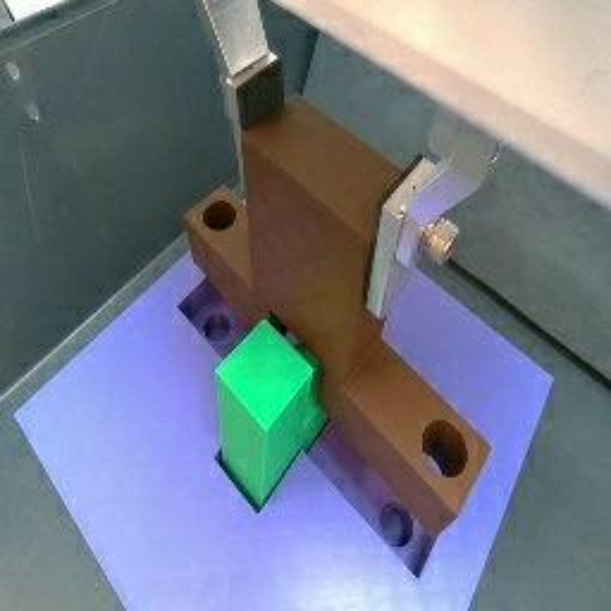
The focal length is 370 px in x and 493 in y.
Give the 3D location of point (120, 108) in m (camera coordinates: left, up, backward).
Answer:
(0.131, 0.108, -0.271)

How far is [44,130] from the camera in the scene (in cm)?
24.0

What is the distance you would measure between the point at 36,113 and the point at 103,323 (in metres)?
0.120

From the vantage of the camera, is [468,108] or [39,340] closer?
[468,108]

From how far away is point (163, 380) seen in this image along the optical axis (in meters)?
0.219

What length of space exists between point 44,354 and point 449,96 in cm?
30.9

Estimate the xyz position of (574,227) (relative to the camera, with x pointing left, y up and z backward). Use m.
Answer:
(-0.218, 0.046, -0.292)

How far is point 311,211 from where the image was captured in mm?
127

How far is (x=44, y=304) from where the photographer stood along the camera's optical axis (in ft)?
0.884

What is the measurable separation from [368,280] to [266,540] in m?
0.117

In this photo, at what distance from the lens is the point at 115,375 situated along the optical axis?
21.9cm

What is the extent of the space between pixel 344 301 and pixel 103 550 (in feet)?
0.487

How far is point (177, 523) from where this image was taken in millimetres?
185

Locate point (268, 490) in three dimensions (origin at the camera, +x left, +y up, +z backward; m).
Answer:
(0.015, -0.071, -0.190)

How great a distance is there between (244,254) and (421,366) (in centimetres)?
12.0

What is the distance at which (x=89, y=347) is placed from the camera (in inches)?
8.92

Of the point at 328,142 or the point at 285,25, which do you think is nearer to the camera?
the point at 328,142

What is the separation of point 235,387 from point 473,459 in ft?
0.336

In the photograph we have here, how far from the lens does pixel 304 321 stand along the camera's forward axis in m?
0.166

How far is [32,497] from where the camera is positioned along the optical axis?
9.28 inches

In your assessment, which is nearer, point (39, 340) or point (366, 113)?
point (39, 340)

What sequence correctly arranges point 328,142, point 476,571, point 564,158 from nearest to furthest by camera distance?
point 564,158
point 328,142
point 476,571

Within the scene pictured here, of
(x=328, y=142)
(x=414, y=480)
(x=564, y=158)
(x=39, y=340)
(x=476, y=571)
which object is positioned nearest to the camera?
(x=564, y=158)
